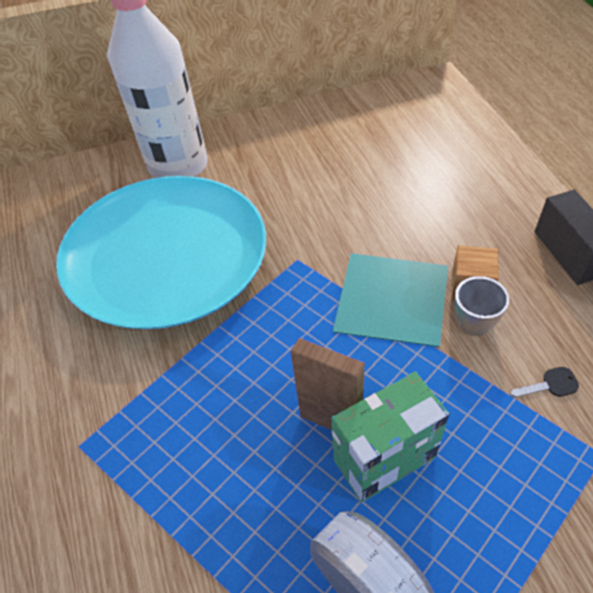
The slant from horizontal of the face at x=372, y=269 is 0°.
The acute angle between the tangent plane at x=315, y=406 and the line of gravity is 0°.
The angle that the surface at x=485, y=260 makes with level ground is 0°.
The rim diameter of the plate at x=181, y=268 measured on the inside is 193 millimetres.
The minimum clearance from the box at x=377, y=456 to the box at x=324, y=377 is 6 millimetres.
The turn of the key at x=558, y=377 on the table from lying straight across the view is 12°.
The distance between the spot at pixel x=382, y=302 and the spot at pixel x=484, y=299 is 94 millimetres.
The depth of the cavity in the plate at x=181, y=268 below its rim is 18 millimetres.
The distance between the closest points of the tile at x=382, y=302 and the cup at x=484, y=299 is 13 millimetres.
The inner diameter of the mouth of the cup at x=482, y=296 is 43 millimetres.
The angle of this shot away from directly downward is 39°.
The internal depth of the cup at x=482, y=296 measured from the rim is 31 millimetres.
